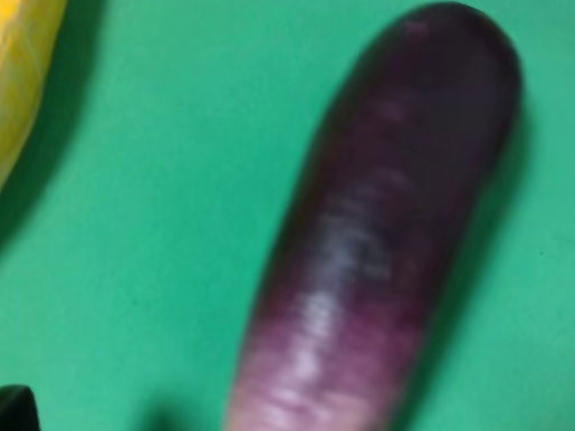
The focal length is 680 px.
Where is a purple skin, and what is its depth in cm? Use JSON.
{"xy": [410, 143], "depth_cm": 14.5}
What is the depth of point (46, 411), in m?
0.17
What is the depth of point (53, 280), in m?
0.18
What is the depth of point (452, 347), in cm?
17.8
